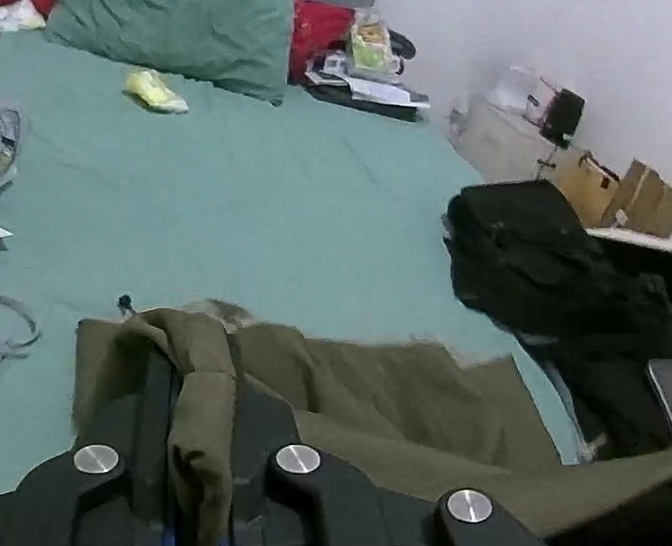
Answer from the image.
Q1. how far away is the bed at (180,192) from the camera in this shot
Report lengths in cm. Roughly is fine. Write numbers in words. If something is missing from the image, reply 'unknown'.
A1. seventy-eight centimetres

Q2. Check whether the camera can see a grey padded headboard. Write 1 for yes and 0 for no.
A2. 0

